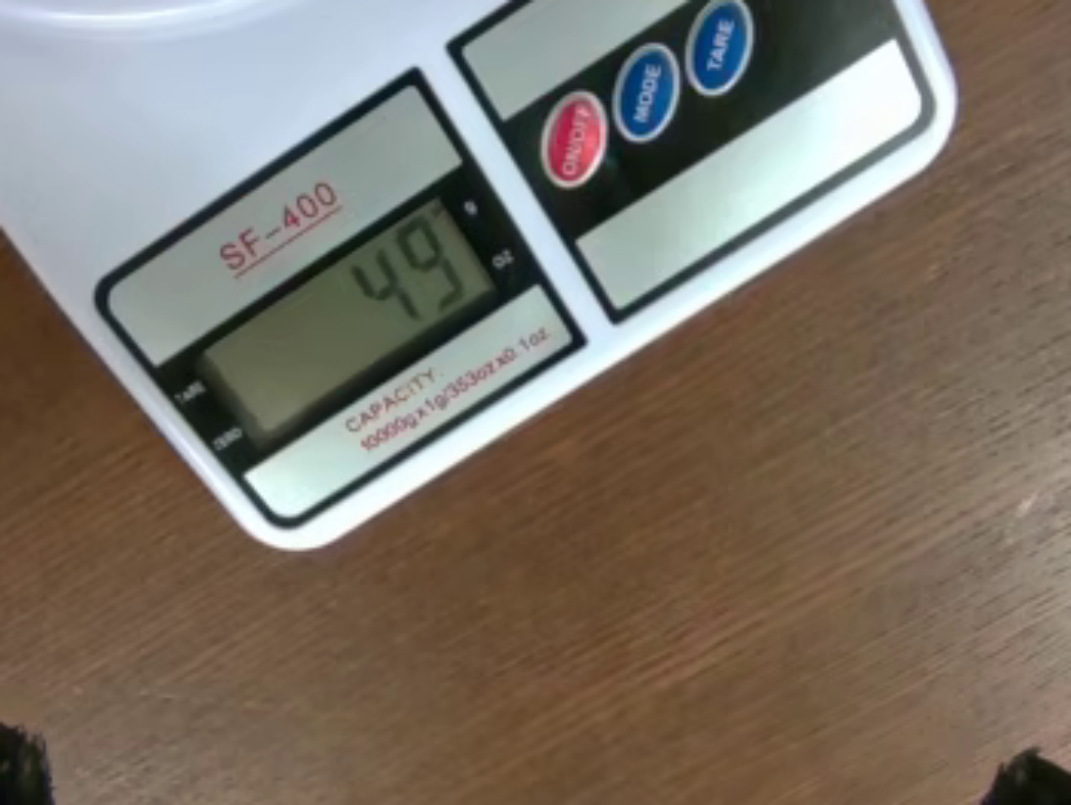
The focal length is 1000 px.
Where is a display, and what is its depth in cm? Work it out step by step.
Location: (405, 280)
Opposite edges: (226, 399), (467, 241)
Apparent size = √((467 − 226)² + (399 − 241)²) = 288 px
Actual size ≈ 5.2 cm
Distance from the camera = focal length × actual size / apparent size = 1000 × 5.2 / 288 = 18.1 cm
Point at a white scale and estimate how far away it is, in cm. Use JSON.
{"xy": [387, 145], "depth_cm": 16.7}
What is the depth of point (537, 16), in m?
0.163
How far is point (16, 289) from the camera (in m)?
0.191
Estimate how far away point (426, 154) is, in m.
0.168
